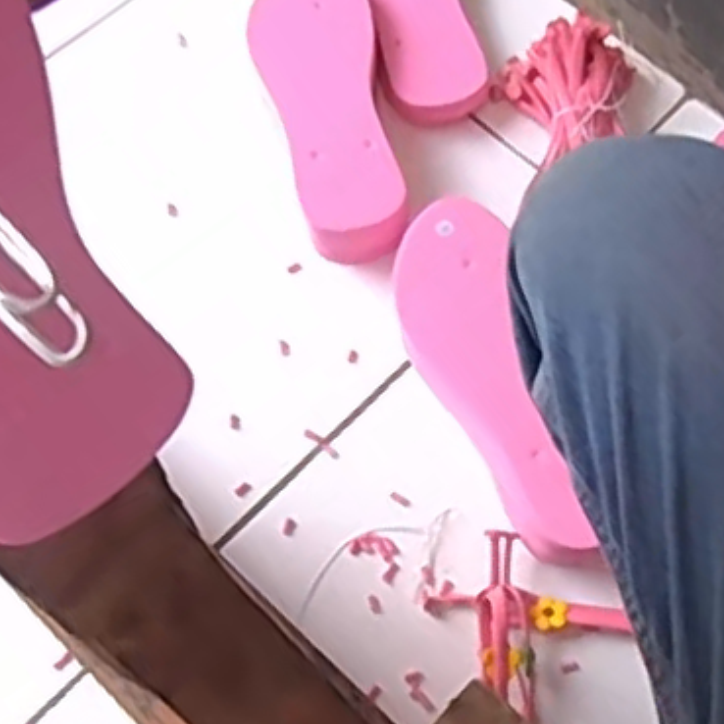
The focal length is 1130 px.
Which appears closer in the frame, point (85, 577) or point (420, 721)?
point (85, 577)

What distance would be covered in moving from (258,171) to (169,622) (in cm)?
42.7

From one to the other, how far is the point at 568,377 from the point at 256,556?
36.0 centimetres

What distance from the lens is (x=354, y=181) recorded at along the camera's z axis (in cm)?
77.9

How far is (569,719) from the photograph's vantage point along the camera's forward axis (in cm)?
67.7

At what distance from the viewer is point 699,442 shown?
39.6cm

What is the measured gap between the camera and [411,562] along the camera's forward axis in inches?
28.50

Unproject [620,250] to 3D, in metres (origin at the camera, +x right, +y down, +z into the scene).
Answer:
(0.095, -0.041, 0.405)

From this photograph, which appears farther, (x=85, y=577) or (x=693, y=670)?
(x=85, y=577)

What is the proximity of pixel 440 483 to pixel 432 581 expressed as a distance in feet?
0.209

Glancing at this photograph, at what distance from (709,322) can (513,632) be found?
34.8cm

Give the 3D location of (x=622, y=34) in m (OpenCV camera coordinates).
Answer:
(0.206, -0.260, 0.869)

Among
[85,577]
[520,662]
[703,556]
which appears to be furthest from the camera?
[520,662]

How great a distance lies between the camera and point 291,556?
2.394 feet

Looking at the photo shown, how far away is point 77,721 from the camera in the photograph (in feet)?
2.288

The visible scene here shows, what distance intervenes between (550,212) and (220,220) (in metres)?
0.450

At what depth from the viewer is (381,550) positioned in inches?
28.72

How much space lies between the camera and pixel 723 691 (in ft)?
1.336

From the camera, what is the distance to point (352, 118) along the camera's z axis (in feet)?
2.607

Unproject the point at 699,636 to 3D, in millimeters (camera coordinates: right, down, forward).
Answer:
(123, 100, 408)

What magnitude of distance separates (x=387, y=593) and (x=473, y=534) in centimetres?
6.6

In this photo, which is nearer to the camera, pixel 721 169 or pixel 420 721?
pixel 721 169

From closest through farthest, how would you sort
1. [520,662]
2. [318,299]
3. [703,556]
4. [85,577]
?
1. [703,556]
2. [85,577]
3. [520,662]
4. [318,299]
